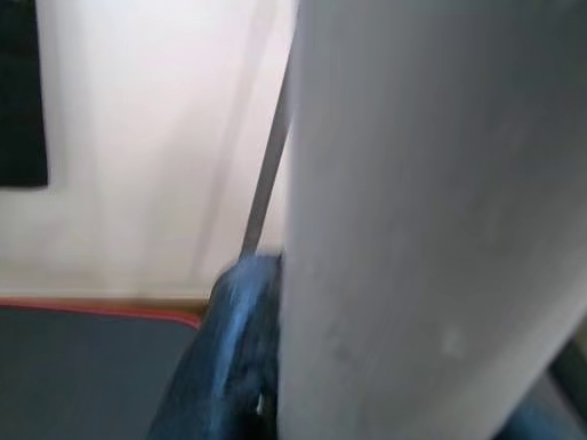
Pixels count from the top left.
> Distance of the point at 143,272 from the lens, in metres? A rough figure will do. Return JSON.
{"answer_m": 0.78}
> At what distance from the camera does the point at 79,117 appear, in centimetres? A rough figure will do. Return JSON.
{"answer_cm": 54}
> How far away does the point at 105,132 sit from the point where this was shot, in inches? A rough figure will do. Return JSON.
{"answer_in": 22}
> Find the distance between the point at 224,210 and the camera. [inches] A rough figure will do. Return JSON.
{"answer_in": 28}
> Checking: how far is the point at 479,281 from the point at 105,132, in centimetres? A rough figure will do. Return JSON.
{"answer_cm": 57}
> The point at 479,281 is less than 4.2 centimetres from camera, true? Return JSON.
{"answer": false}
